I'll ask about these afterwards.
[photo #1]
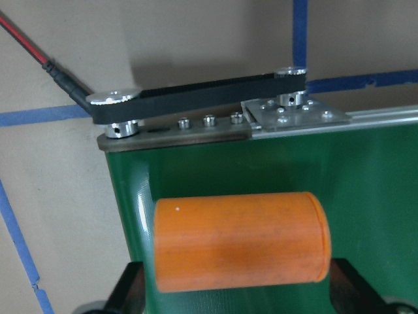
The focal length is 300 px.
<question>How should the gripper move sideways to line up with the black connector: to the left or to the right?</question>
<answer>left</answer>
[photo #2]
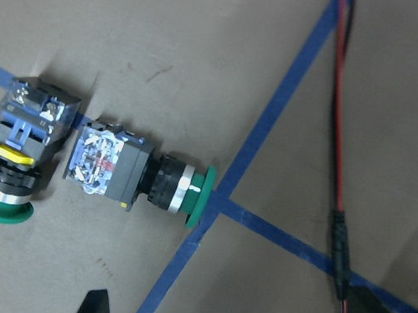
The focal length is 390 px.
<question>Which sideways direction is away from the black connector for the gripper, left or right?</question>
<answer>left</answer>
